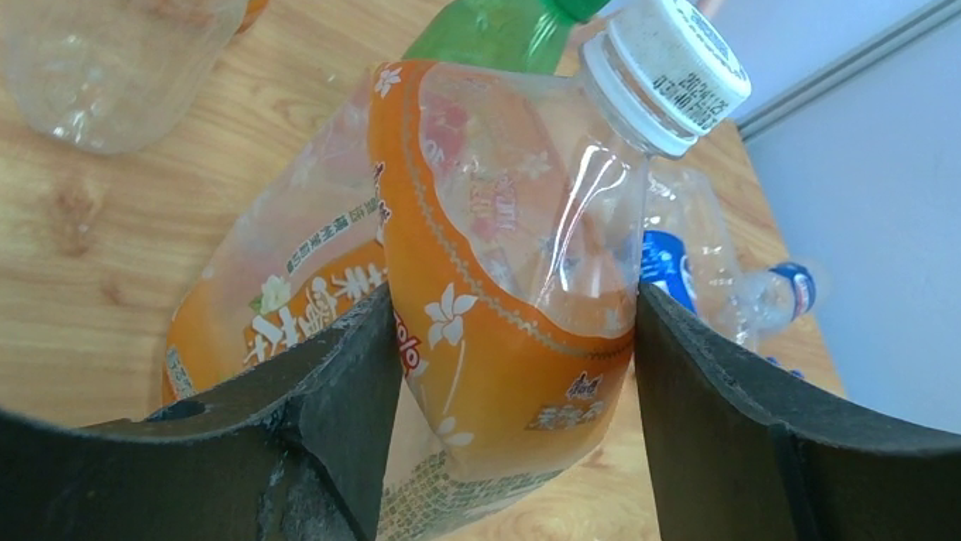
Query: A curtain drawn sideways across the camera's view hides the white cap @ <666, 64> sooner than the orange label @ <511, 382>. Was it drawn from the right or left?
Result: right
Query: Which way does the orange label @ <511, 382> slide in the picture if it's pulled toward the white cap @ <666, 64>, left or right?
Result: right
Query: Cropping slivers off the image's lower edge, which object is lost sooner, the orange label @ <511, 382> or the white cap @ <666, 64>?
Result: the orange label
